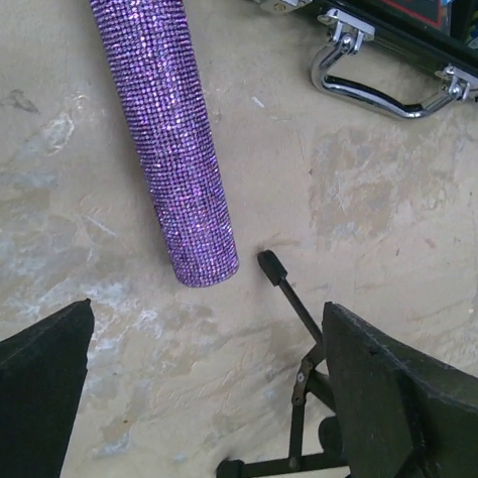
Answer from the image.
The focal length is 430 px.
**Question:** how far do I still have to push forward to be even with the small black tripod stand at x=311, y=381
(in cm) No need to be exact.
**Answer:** 4 centimetres ahead.

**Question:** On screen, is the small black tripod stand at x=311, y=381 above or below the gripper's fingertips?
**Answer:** The small black tripod stand at x=311, y=381 appears below the gripper's fingertips in the picture.

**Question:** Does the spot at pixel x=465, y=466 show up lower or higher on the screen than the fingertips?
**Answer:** The spot at pixel x=465, y=466 is lower in the image.

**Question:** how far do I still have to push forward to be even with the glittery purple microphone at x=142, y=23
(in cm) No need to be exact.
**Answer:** 11 centimetres ahead.

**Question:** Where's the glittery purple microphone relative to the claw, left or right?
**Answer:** From what I can see, left.

